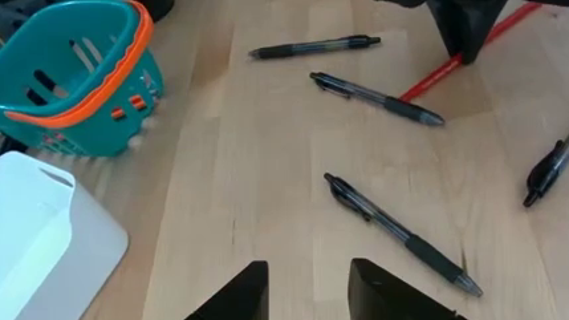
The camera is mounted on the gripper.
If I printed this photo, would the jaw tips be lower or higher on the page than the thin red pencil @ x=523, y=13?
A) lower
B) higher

A

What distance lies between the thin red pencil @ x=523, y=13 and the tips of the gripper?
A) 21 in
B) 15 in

B

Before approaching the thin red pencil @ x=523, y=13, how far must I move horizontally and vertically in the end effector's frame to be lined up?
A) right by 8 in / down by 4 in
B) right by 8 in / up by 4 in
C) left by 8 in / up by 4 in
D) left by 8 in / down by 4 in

B

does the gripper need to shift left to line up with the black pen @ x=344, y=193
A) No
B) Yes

A

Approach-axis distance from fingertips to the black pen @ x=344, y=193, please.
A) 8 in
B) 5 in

A

